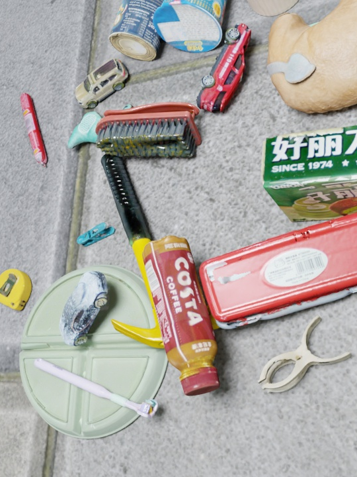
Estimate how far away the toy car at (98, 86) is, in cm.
91.8
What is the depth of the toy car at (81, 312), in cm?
76.3
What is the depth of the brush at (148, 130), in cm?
82.2
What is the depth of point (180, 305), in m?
0.650
